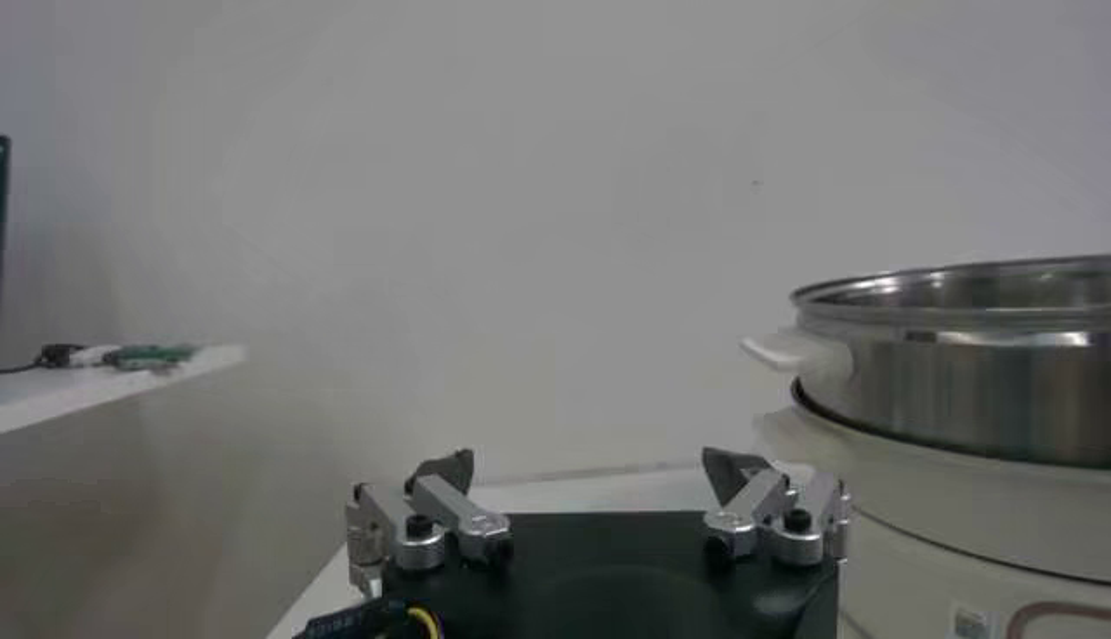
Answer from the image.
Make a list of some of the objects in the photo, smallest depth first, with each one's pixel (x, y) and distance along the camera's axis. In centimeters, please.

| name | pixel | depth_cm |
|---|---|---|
| stainless steel steamer pot | [1011, 358] | 25.7 |
| white electric cooker | [962, 412] | 27.6 |

